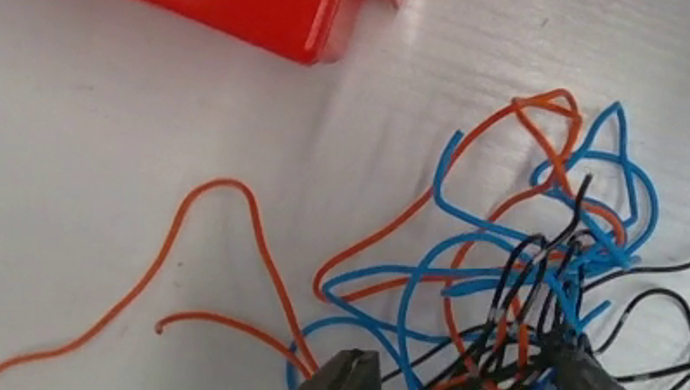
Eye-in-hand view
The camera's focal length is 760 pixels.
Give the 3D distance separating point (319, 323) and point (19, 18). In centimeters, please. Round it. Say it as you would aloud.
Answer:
Eleven centimetres
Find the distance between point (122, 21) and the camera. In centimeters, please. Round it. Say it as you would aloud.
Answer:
Twenty-two centimetres
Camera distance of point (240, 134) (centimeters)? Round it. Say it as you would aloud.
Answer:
Twenty-one centimetres
